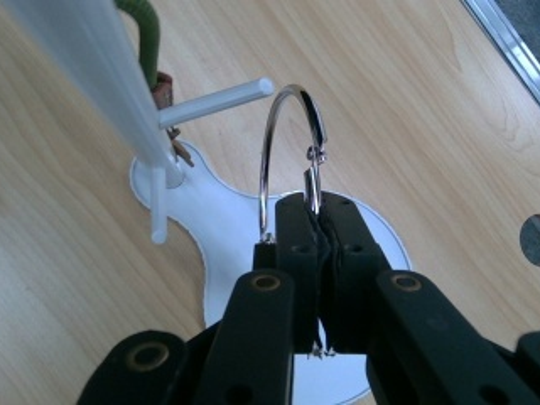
Q1. How far back from the lens is the spot at [394, 17]?
A1. ~33.3 cm.

Q2. The spot at [125, 284] or the post at [105, 68], farther from camera? Write "missing" for anything that's not in the picture.
A2. The spot at [125, 284].

Q3. Between the short white peg at [215, 100] and the spot at [43, 161], which is at greater depth? Write "missing" for anything that's not in the picture.
A3. The spot at [43, 161].

